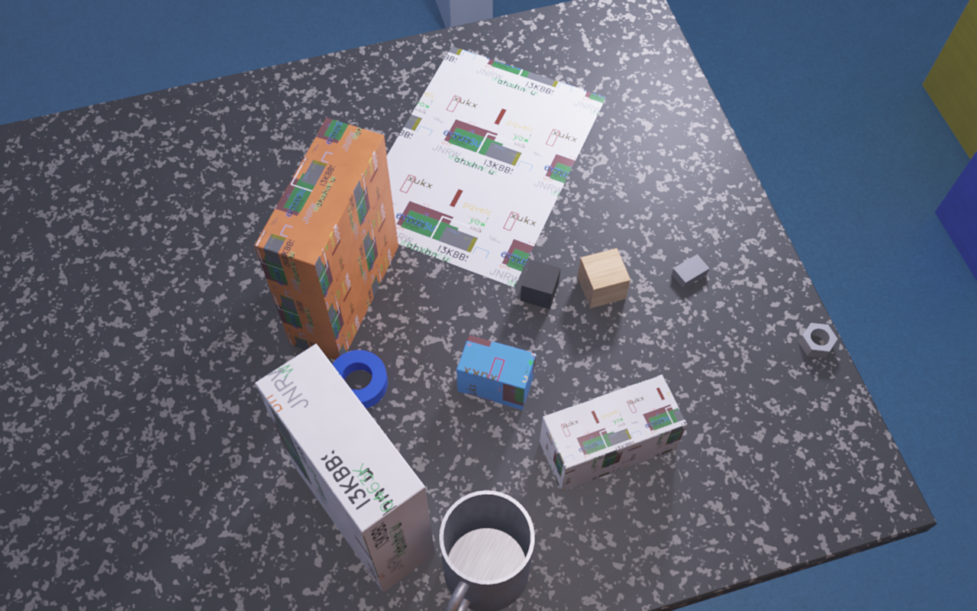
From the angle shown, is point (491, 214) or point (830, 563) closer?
point (491, 214)

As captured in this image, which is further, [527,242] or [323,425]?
[527,242]

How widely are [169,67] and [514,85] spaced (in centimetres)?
147.4

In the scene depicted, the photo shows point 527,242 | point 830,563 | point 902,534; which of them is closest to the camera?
point 902,534

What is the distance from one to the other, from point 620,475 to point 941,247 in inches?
59.49

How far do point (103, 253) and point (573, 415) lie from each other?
57.0 cm

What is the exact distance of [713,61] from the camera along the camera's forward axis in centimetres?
250.5

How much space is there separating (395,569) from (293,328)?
0.904 feet

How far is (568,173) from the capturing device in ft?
4.013

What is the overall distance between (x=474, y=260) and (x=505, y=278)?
4.2 cm

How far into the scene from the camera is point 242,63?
2.494m

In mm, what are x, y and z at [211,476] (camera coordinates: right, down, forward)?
(-280, 173, 1040)

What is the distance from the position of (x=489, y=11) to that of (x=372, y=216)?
1559 millimetres

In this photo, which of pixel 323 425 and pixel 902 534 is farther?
pixel 902 534

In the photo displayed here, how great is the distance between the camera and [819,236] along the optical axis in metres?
2.263

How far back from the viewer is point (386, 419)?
1.070 metres

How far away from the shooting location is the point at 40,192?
1.206 m

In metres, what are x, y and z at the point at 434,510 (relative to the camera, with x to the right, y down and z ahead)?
(-0.054, 0.204, 1.024)

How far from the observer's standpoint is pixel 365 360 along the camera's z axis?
1.082m

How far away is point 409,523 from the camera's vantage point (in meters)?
0.873

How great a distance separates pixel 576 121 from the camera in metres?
1.261

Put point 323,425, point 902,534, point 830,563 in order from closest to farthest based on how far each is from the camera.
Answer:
point 323,425 → point 902,534 → point 830,563

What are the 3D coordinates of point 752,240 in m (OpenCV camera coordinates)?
(0.304, -0.075, 1.180)
